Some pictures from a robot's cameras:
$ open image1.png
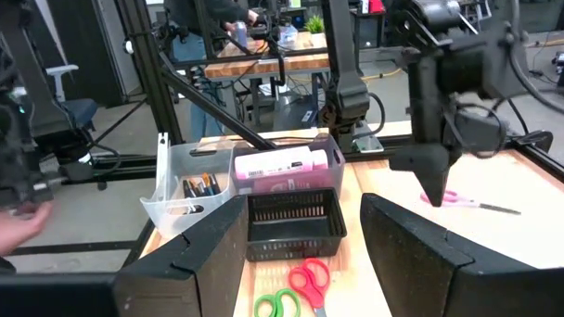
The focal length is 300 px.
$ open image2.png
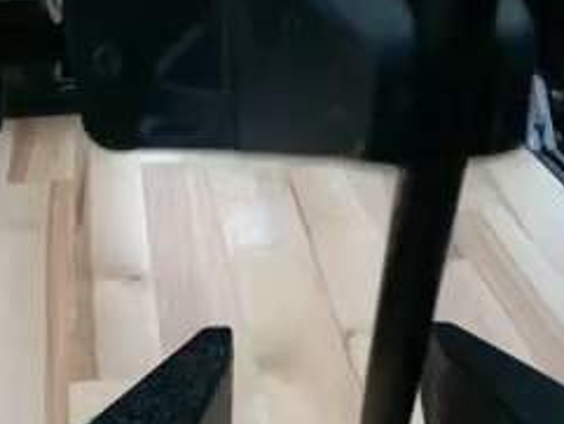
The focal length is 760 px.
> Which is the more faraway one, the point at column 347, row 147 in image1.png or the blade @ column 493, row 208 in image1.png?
point at column 347, row 147 in image1.png
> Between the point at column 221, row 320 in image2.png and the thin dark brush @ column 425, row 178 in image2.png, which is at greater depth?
point at column 221, row 320 in image2.png
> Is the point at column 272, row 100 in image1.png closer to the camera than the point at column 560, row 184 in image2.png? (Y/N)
N
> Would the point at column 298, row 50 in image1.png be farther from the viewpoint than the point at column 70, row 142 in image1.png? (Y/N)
Y
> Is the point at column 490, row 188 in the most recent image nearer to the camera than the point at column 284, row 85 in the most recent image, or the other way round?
point at column 284, row 85 in the most recent image
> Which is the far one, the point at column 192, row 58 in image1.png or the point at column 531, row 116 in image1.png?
point at column 531, row 116 in image1.png
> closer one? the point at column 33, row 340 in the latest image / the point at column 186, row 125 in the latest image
point at column 186, row 125 in the latest image
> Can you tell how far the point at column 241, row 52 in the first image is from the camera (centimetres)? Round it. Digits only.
170
